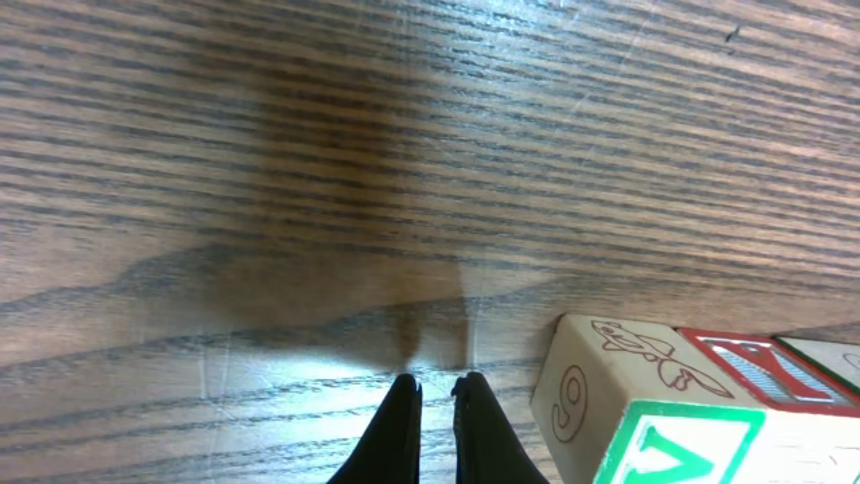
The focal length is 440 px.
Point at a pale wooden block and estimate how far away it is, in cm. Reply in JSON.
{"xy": [649, 418], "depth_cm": 7.6}
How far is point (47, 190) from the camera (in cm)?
7.9
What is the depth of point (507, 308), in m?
0.099
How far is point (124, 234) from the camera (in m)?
0.083
